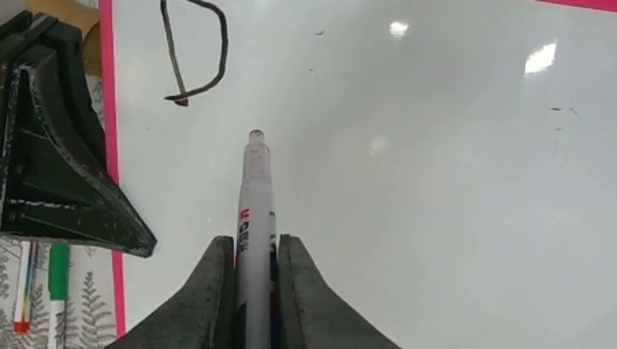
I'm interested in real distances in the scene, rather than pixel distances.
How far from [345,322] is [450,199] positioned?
198mm

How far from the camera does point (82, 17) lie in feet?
1.360

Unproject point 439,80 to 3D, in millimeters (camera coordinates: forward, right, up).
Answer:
(255, 55, 40)

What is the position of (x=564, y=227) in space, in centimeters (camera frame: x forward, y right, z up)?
(27.9, 11.6, -2.4)

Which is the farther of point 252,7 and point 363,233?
point 363,233

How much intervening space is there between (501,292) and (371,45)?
13.9 cm

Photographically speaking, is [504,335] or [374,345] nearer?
[374,345]

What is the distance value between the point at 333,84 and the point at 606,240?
144mm

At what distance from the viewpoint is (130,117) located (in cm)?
28.1

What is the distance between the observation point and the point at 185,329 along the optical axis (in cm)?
8.6

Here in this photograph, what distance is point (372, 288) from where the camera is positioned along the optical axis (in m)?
0.306

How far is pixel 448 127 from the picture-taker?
0.865 ft

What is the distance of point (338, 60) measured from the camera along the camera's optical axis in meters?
0.256

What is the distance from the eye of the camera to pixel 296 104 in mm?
268

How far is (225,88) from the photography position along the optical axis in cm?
26.8

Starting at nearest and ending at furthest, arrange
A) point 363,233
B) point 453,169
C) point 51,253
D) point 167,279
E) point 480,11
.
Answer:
point 480,11 → point 453,169 → point 363,233 → point 167,279 → point 51,253

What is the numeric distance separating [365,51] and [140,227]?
0.488ft

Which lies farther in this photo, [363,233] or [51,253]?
[51,253]

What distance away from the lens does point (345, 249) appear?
0.980 feet

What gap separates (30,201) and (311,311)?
0.788 ft

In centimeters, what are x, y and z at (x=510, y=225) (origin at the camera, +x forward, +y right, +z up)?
(28.2, 9.3, -2.4)

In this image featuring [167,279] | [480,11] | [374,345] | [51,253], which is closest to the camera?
[374,345]

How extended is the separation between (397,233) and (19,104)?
0.187 metres
